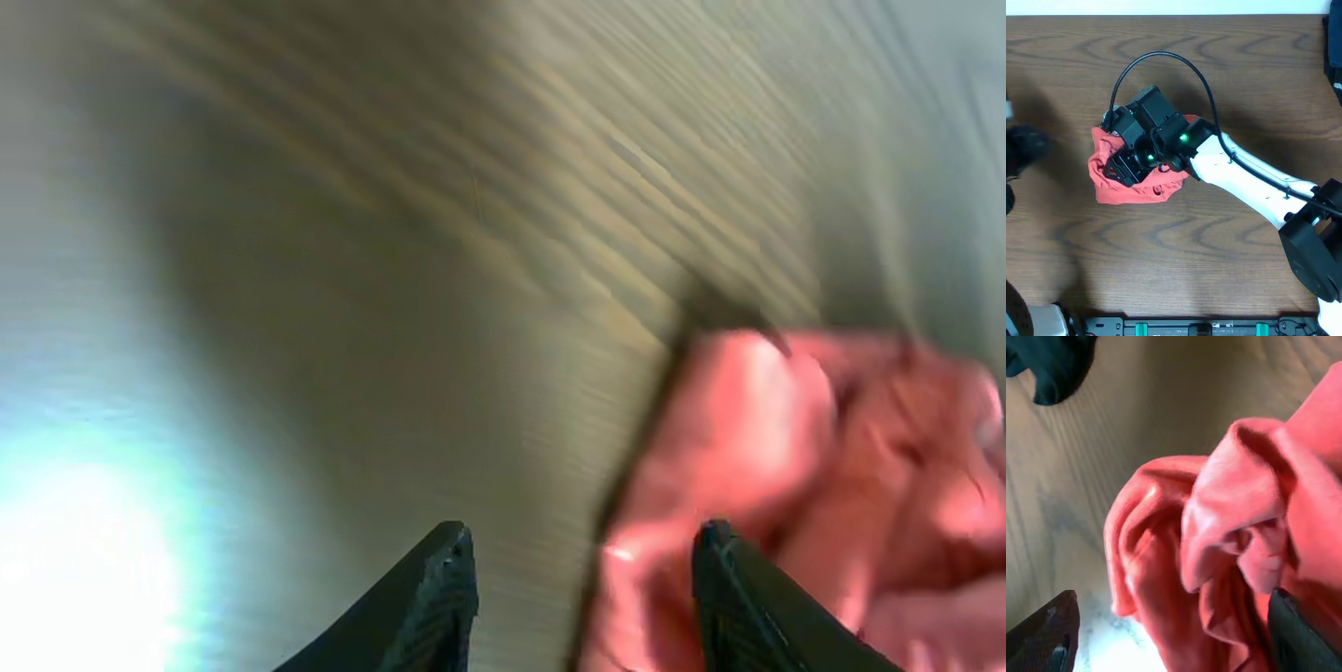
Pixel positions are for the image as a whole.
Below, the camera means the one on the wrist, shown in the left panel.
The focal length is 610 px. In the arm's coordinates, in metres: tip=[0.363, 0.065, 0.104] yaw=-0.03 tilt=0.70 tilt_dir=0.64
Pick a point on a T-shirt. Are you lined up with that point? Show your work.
T-shirt: at (862, 487)
Where the gripper would land if lowered vertically: (384, 429)
Error right in the image: about 0.163 m
Error up in the image: about -0.029 m
Image right, in the arm's axes = (cos(yaw), sin(yaw)) = (cos(-0.03), sin(-0.03)) = (1.000, -0.030)
Image up, in the arm's axes = (-sin(yaw), cos(yaw)) = (0.030, 1.000)
Move = error right * image right + error up * image up = 0.163 * (1.000, -0.030) + (-0.029) * (0.030, 1.000) = (0.162, -0.034) m
Goal = tip + move = (0.363, 0.065) + (0.162, -0.034) = (0.525, 0.031) m
Length of the move = sqrt(0.162^2 + (-0.034)^2) = 0.166 m
Lined up (within 0.02 m)? 0.166 >= 0.02, so no
